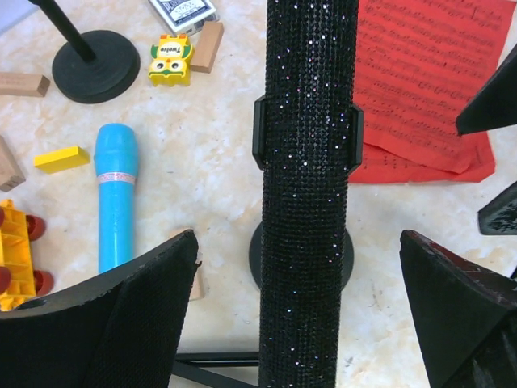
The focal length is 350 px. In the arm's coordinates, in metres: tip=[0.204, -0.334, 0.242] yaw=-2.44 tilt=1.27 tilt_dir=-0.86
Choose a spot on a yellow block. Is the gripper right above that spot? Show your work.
Yellow block: at (68, 158)
Going straight down, the gripper lands at: (298, 239)
Gap right in the image ≈ -0.267 m
Gap up in the image ≈ 0.149 m
Image right, in the arm's axes = (cos(yaw), sin(yaw)) = (cos(-2.44), sin(-2.44)) = (-0.764, -0.645)
Image up, in the arm's axes = (-sin(yaw), cos(yaw)) = (0.645, -0.764)
Move = gap right * image right + gap up * image up = -0.267 * (-0.764, -0.645) + 0.149 * (0.645, -0.764) = (0.300, 0.058) m
New position = tip + move = (0.204, -0.334) + (0.300, 0.058) = (0.504, -0.276) m
Distance to move = sqrt(0.300^2 + 0.058^2) = 0.306 m
Lined up (within 0.02 m)? 0.306 >= 0.02, so no
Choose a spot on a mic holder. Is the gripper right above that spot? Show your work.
Mic holder: at (97, 61)
Going straight down, the gripper lands at: (298, 239)
Gap right in the image ≈ -0.265 m
Gap up in the image ≈ 0.289 m
Image right, in the arm's axes = (cos(yaw), sin(yaw)) = (cos(-2.44), sin(-2.44)) = (-0.764, -0.645)
Image up, in the arm's axes = (-sin(yaw), cos(yaw)) = (0.645, -0.764)
Move = gap right * image right + gap up * image up = -0.265 * (-0.764, -0.645) + 0.289 * (0.645, -0.764) = (0.389, -0.050) m
New position = tip + move = (0.204, -0.334) + (0.389, -0.050) = (0.593, -0.384) m
Distance to move = sqrt(0.389^2 + (-0.050)^2) = 0.392 m
Lined up (within 0.02 m)? 0.392 >= 0.02, so no
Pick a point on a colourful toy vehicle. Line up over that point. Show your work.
Colourful toy vehicle: at (6, 280)
Going straight down, the gripper lands at: (298, 239)
Gap right in the image ≈ -0.270 m
Gap up in the image ≈ 0.008 m, ignoring height (the point only appears below the landing spot because of the viewpoint)
Image right, in the arm's axes = (cos(yaw), sin(yaw)) = (cos(-2.44), sin(-2.44)) = (-0.764, -0.645)
Image up, in the arm's axes = (-sin(yaw), cos(yaw)) = (0.645, -0.764)
Move = gap right * image right + gap up * image up = -0.270 * (-0.764, -0.645) + 0.008 * (0.645, -0.764) = (0.211, 0.168) m
New position = tip + move = (0.204, -0.334) + (0.211, 0.168) = (0.415, -0.166) m
Distance to move = sqrt(0.211^2 + 0.168^2) = 0.270 m
Lined up before moving (within 0.02 m)? 0.270 >= 0.02, so no
